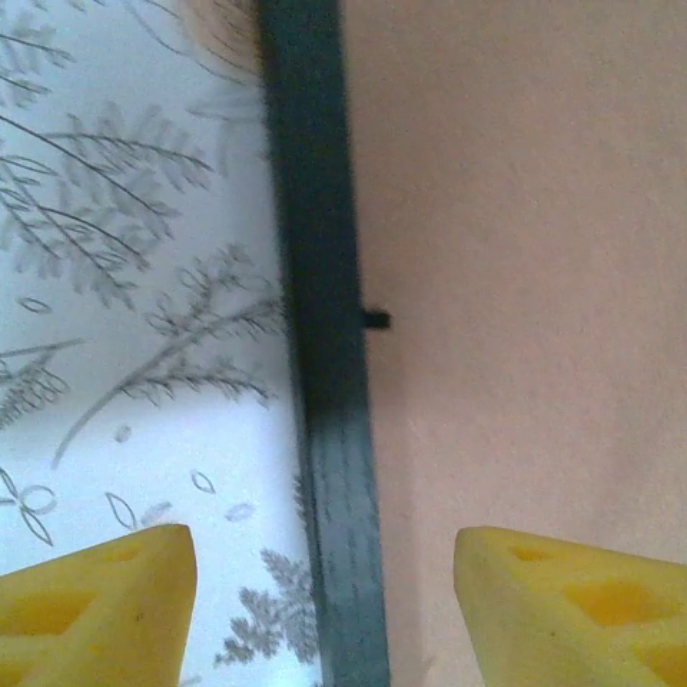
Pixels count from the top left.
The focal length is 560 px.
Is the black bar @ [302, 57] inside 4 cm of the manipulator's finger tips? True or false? false
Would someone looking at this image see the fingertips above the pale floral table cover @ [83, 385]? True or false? false
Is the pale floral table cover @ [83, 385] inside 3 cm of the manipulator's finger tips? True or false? false
